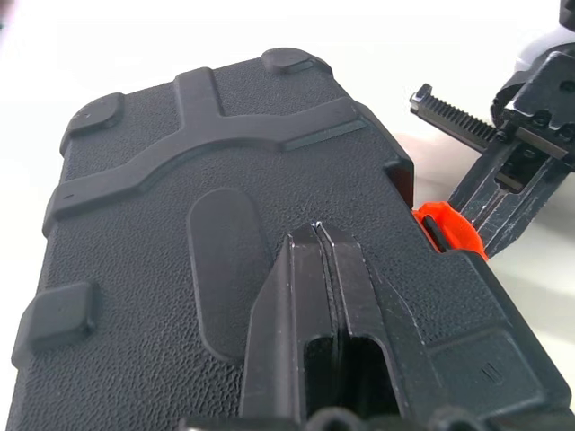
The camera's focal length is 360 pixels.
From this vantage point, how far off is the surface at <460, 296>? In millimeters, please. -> 96 mm
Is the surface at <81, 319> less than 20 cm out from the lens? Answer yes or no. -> Yes
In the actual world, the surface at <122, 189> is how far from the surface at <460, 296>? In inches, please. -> 4.9 in
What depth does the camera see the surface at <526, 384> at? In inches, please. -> 3.2 in
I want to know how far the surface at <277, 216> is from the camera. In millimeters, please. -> 119 mm
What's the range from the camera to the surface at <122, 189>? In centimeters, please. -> 14.0 cm
